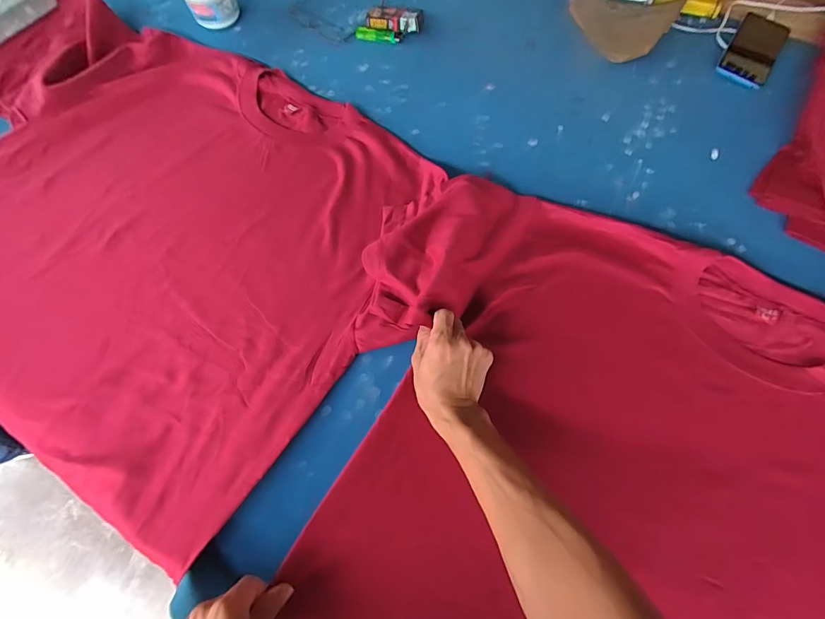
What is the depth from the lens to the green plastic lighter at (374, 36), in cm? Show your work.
Edge pixels: (354, 32), (400, 40)
True size across the line of sight ≈ 7.9 cm
Apparent size = √((400 − 354)² + (40 − 32)²) = 47 px
Focal length ≈ 410 px
Distance = focal length × true size ÷ apparent size = 410 × 7.9 ÷ 47 = 68.9 cm
